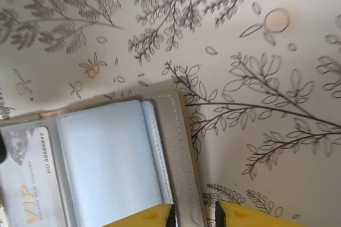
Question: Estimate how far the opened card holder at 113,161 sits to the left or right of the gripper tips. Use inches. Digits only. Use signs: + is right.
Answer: -1.6

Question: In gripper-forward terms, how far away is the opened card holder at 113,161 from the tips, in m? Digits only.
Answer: 0.032

